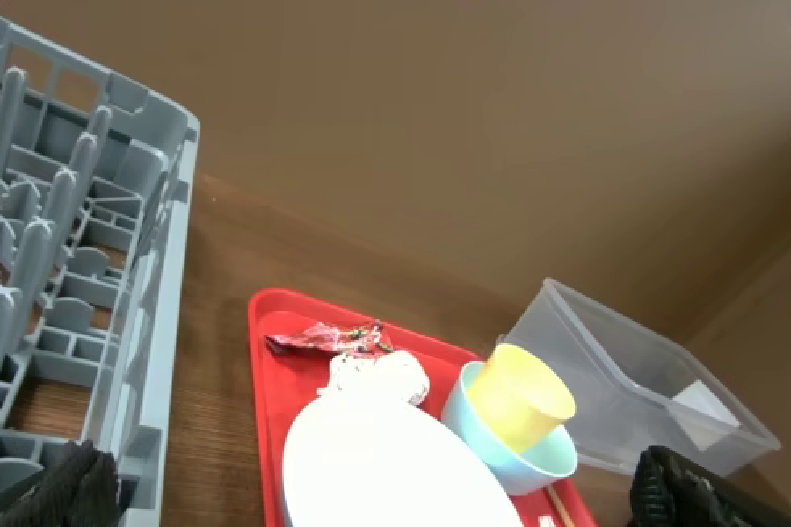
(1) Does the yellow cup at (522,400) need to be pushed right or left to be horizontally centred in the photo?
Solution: left
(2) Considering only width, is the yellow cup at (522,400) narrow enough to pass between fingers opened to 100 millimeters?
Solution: yes
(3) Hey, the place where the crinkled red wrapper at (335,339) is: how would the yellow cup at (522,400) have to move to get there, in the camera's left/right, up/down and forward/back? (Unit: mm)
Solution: left by 138, then up by 38, then forward by 66
